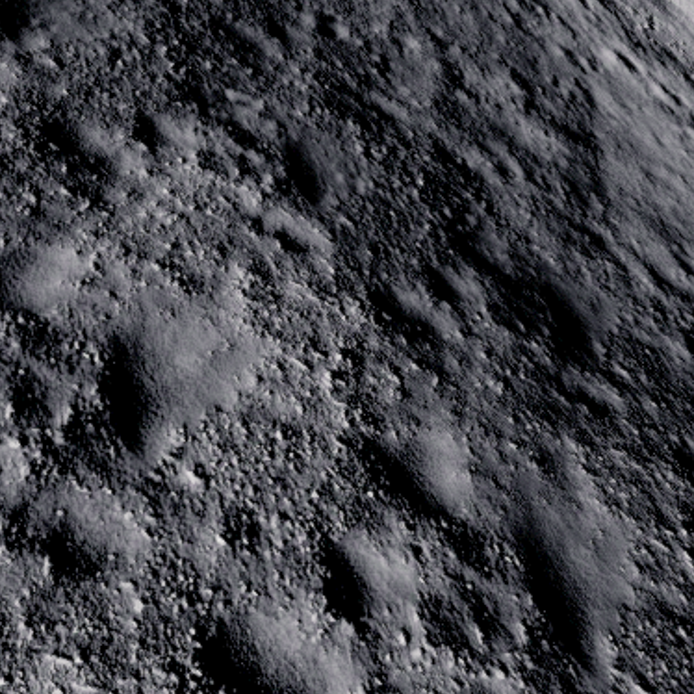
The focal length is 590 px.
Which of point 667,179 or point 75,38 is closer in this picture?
point 75,38

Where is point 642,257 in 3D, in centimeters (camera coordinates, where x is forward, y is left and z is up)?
(1033, -514, 154)

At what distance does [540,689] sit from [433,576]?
1.17 metres

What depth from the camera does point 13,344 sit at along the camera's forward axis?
5.05 meters

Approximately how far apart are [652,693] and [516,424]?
2.70m

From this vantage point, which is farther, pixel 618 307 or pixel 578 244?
pixel 578 244

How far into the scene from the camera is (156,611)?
4028 millimetres

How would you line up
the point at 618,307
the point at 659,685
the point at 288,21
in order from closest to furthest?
the point at 659,685 < the point at 618,307 < the point at 288,21

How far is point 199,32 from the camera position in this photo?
9.30 m

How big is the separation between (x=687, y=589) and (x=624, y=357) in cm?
331

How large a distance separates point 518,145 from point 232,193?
6.42 metres

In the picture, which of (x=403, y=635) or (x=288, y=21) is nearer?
(x=403, y=635)

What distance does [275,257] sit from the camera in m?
6.78

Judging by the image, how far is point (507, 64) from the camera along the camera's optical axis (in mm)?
13495

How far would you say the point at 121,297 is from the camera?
572 centimetres

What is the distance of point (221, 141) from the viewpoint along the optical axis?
25.8 feet

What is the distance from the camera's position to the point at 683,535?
6.16m

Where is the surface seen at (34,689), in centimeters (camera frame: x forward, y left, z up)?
(352, 189, -207)

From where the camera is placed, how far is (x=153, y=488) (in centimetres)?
462

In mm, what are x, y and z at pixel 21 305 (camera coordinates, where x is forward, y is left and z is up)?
(5322, 2887, 358)

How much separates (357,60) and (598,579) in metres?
9.27

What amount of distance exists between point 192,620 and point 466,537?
2451mm

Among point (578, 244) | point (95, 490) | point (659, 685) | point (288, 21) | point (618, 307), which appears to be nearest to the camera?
point (95, 490)
